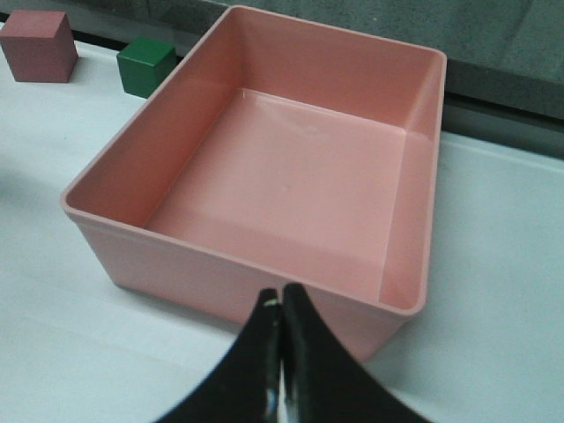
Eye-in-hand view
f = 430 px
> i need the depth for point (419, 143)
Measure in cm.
The camera is 41.8 cm from point (419, 143).
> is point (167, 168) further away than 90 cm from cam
No
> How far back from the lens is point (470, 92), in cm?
Somewhere near 48.6 cm.
